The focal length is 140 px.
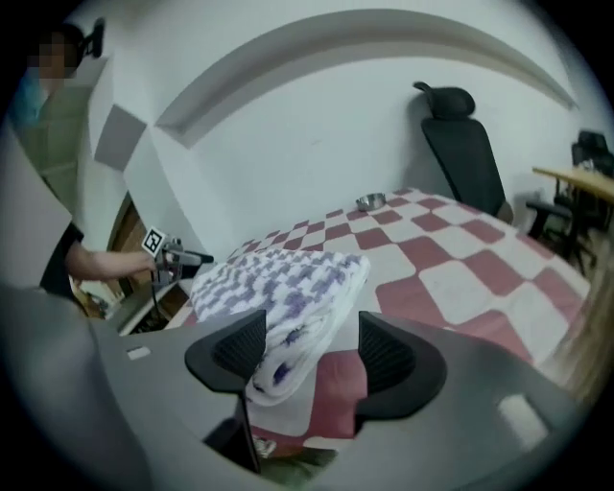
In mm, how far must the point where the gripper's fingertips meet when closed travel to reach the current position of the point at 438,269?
235

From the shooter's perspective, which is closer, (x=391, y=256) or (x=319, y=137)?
(x=391, y=256)

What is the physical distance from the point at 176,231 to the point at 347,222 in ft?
2.990

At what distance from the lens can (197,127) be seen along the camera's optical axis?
1.745 feet

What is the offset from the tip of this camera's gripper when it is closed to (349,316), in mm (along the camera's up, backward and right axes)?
(-54, -83, 66)

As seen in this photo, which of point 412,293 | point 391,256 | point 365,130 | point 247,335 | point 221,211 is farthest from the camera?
point 221,211

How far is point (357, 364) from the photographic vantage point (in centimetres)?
12.7

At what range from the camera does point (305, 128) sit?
548 mm

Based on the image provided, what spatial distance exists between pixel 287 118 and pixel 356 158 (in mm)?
363

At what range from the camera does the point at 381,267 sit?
0.255m

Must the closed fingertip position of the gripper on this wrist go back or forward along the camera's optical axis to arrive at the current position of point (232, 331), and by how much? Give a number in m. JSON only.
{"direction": "back", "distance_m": 0.049}

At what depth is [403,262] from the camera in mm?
241

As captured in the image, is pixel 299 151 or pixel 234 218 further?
pixel 234 218

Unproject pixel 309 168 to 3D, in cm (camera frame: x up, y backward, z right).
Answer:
(34.1, -62.2, 0.5)

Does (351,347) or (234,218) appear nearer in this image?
(351,347)

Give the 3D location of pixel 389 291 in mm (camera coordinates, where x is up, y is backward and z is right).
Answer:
(-76, -201, 127)

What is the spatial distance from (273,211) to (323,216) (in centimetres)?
26.1

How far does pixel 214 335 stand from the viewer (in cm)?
4.9

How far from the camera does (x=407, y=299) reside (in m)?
0.175

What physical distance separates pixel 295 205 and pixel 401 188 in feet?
1.730

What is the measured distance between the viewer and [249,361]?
2.67 inches

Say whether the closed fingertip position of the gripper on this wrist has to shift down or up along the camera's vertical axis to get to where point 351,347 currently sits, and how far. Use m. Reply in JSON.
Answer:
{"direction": "down", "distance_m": 0.074}

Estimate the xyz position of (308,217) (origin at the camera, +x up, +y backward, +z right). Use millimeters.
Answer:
(127, -720, 1)

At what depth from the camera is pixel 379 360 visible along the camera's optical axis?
61 mm

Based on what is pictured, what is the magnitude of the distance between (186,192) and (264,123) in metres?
0.487

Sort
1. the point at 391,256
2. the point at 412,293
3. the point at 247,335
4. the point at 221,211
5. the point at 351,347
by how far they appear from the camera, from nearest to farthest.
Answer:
the point at 247,335 → the point at 351,347 → the point at 412,293 → the point at 391,256 → the point at 221,211

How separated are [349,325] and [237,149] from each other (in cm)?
82.9
